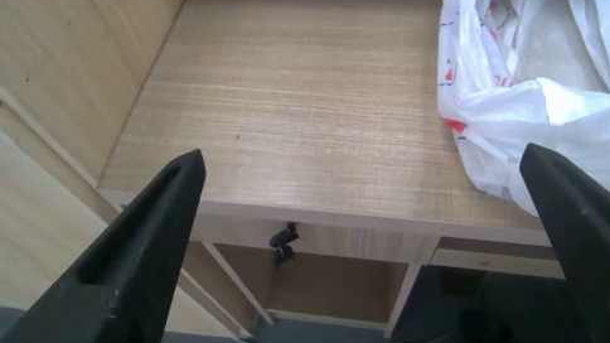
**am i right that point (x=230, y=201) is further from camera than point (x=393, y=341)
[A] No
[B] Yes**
A

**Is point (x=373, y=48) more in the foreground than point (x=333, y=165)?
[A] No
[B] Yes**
A

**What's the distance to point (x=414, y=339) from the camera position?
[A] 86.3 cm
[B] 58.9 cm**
A

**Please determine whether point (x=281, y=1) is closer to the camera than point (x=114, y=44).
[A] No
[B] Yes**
A

